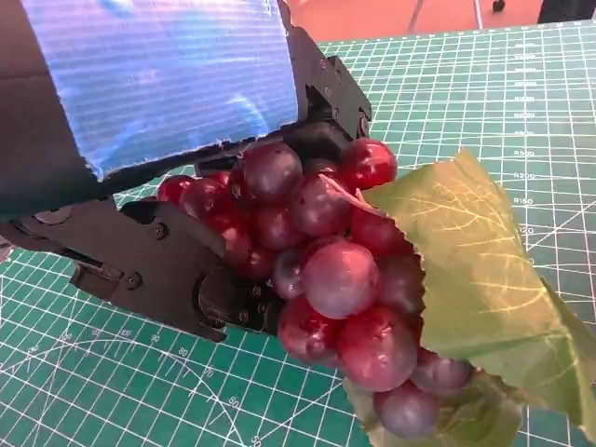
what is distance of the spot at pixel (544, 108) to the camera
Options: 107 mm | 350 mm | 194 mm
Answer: 194 mm
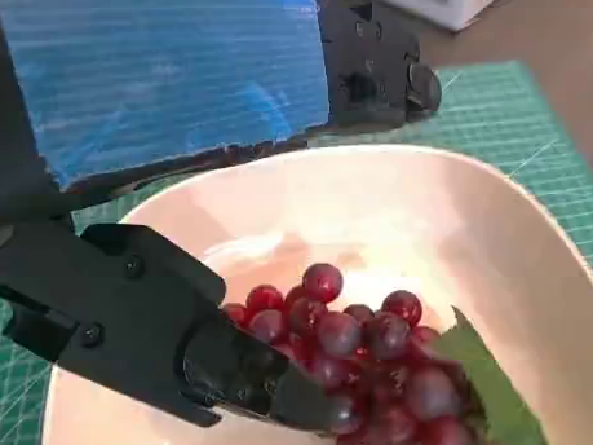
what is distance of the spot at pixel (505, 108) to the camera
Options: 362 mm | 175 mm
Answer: 362 mm
